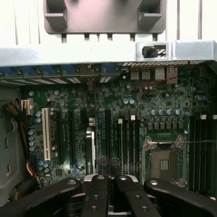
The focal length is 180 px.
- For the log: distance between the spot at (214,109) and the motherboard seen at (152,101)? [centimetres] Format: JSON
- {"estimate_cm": 10.7}
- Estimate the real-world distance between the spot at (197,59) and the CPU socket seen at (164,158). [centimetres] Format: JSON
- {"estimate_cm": 20.3}
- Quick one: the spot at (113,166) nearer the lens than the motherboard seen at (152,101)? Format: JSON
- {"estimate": true}
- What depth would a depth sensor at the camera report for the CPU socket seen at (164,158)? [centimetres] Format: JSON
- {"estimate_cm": 31.0}
